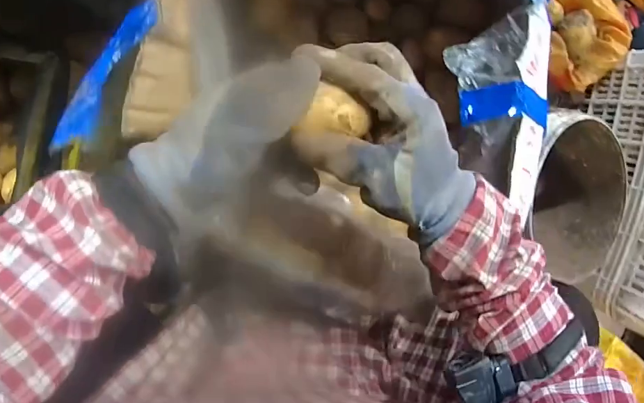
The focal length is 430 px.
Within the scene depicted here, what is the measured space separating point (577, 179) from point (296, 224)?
584 millimetres

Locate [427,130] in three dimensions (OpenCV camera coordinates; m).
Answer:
(0.067, -0.044, 0.263)

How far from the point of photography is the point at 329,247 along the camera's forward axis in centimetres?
38.4

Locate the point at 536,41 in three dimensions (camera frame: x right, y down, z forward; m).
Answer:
(0.244, -0.173, 0.409)

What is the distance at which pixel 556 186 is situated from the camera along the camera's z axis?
0.741 metres

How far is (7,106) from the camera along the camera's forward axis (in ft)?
1.571

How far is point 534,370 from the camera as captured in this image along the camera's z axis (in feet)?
0.928

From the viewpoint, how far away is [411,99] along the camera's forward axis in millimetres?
259

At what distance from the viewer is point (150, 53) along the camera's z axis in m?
0.270

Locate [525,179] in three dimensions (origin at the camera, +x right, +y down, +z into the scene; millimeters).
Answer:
(222, -23, 427)

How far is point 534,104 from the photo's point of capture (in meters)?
0.417

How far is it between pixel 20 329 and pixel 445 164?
280 millimetres

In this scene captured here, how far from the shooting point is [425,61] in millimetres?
612

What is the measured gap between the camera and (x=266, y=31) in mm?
602
